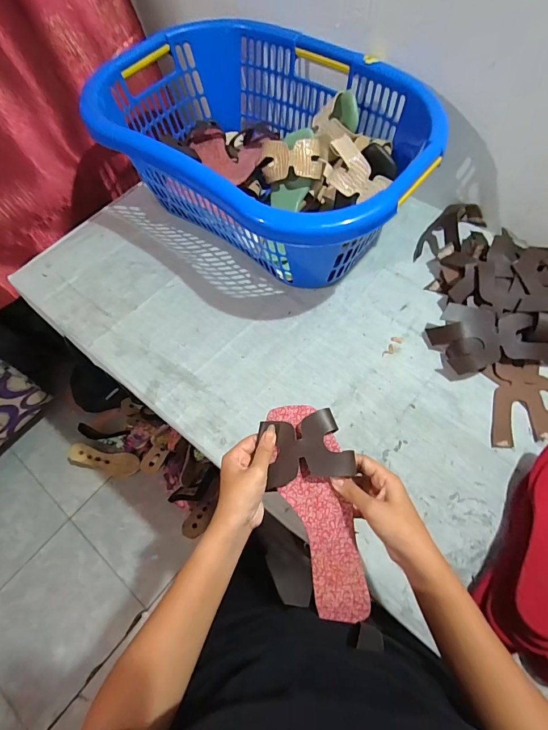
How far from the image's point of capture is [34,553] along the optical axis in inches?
47.48

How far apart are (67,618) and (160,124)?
4.515 feet

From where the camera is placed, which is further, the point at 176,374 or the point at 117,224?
the point at 117,224

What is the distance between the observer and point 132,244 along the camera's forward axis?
30.03 inches

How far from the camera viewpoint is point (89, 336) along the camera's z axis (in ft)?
2.171

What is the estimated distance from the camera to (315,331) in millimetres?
656

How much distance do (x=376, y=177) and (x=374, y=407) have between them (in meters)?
0.357

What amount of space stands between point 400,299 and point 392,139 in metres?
0.286

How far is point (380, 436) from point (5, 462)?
1.398 metres

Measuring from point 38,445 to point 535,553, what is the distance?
60.01 inches

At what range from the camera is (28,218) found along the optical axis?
848mm

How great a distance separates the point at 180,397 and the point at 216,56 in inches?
27.27

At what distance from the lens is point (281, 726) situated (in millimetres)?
217

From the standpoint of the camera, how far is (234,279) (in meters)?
0.722

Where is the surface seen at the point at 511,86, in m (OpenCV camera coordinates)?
(0.366, -0.427, 0.563)

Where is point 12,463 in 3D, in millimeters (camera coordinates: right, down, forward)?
(-950, 359, 1329)

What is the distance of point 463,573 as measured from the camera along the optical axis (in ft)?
1.577

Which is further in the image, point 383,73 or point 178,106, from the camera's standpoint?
point 178,106

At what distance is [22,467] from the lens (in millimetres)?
1323

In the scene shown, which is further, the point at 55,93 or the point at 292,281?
the point at 55,93

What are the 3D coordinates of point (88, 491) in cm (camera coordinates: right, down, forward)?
(-65.3, 44.7, 129.1)

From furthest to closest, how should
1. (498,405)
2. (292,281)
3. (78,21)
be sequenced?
(78,21)
(292,281)
(498,405)

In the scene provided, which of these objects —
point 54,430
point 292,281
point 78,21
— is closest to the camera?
point 292,281
